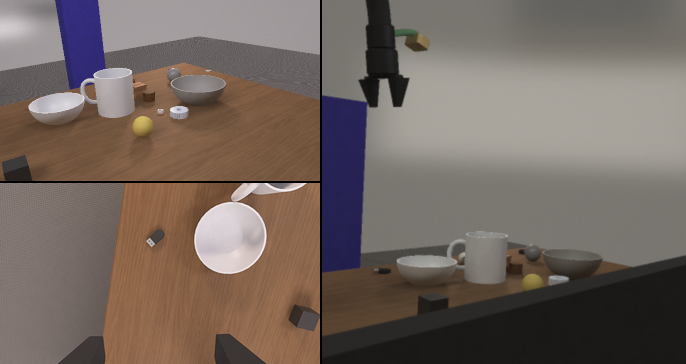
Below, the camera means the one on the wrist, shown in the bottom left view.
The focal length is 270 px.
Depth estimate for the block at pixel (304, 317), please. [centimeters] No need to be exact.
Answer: 47
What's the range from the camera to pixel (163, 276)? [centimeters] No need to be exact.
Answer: 49
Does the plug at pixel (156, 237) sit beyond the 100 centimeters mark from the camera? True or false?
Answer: false
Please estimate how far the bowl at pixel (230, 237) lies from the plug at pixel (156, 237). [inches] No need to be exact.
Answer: 5
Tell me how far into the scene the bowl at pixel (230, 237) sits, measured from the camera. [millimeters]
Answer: 463
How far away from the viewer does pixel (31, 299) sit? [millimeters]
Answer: 1442
